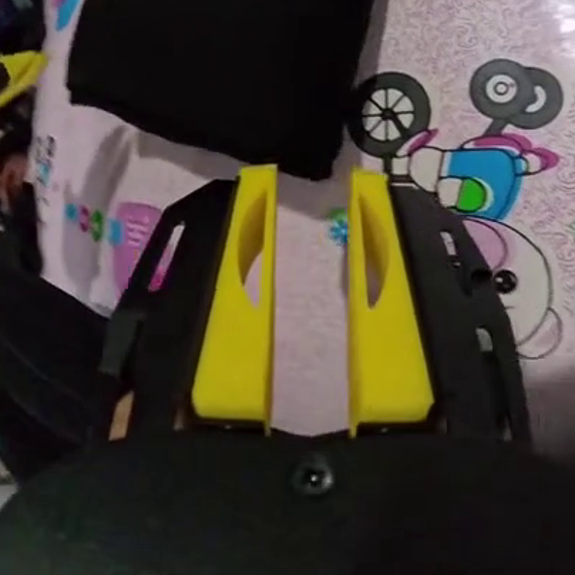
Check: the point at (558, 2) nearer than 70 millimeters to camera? No
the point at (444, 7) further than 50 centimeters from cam No
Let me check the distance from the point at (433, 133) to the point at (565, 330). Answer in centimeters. 14.4 centimeters
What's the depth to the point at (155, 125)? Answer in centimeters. 29.9 centimeters
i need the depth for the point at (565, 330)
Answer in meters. 0.200 meters
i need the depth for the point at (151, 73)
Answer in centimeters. 27.3 centimeters
